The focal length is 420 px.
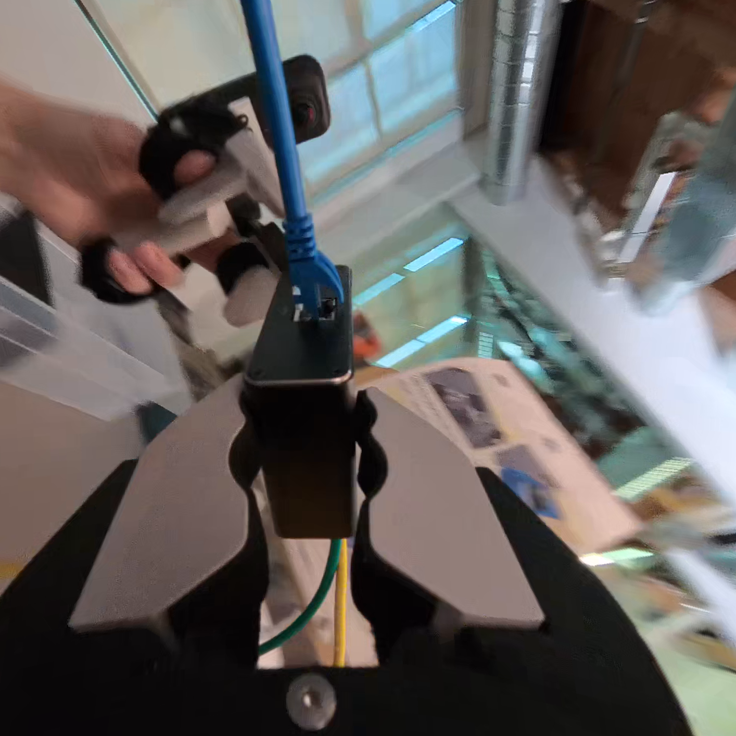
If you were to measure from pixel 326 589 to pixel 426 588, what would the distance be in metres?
0.115

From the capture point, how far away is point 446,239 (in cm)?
475.2

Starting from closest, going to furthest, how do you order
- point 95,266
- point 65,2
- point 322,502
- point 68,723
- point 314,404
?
1. point 68,723
2. point 314,404
3. point 322,502
4. point 95,266
5. point 65,2

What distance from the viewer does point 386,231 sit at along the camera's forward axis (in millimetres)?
3549

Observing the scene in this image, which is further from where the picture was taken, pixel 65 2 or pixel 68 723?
pixel 65 2

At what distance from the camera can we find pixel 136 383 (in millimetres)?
418

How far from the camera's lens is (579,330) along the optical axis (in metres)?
2.964

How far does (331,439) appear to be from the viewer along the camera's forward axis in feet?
0.368

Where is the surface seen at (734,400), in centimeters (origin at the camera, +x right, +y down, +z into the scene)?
(199.6, 20.6, 260.1)

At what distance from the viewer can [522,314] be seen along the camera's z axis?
4.158 meters

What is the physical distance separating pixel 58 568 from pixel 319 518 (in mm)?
80

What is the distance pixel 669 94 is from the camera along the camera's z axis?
2918 millimetres

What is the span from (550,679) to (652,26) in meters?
3.229

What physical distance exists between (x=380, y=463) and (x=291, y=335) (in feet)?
0.151

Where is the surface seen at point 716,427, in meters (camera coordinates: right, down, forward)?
(1.881, 0.349, 2.551)

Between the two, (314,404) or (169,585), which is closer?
(169,585)

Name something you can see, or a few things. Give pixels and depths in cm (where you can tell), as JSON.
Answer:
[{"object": "yellow cord", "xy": [339, 612]}, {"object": "blue cord", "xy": [268, 72]}, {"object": "black switch", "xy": [306, 455], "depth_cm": 11.6}]

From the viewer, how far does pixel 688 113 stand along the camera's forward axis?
7.662 ft
